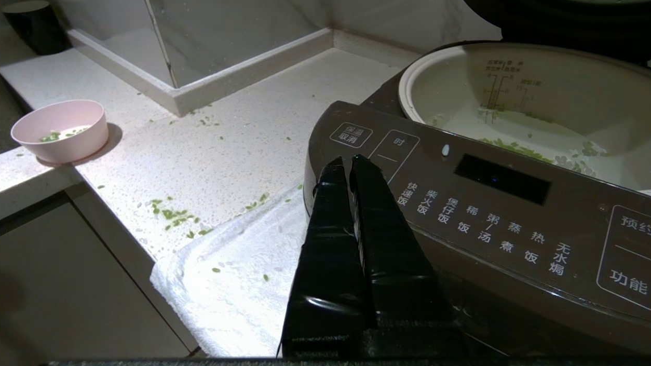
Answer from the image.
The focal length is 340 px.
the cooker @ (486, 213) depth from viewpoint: 150 mm
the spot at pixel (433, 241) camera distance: 145 mm
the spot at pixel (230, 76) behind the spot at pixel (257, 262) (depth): 263 mm
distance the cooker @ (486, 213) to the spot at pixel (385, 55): 637 mm
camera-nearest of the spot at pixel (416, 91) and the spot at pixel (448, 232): the spot at pixel (448, 232)
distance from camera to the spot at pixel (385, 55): 714 mm
